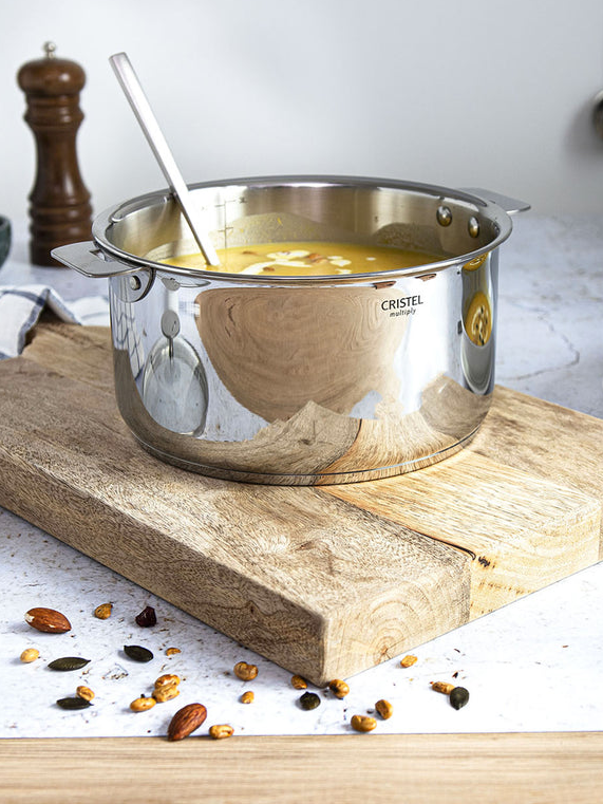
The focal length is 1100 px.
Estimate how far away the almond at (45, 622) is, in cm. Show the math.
Endpoints: (25, 618), (70, 625)
Physical span ~ 3.0 cm
Span in pixels = sqrt((70 - 25)**2 + (625 - 618)**2) = 46 px
Distance = focal length * physical span / span in pixels = 1100 * 3.0 / 46 = 71.7 cm
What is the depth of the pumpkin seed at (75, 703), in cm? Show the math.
Endpoints: (56, 704), (90, 702)
Physical span ~ 1.9 cm
Span in pixels = sqrt((90 - 56)**2 + (704 - 702)**2) = 34 px
Distance = focal length * physical span / span in pixels = 1100 * 1.9 / 34 = 61.5 cm
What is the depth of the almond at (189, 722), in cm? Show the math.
Endpoints: (167, 738), (205, 706)
Physical span ~ 2.8 cm
Span in pixels = sqrt((205 - 167)**2 + (738 - 706)**2) = 50 px
Distance = focal length * physical span / span in pixels = 1100 * 2.8 / 50 = 61.6 cm
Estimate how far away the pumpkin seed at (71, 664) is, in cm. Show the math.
Endpoints: (49, 664), (87, 664)
Physical span ~ 2.4 cm
Span in pixels = 87 - 49 = 38 px
Distance = focal length * physical span / span in pixels = 1100 * 2.4 / 38 = 69.5 cm
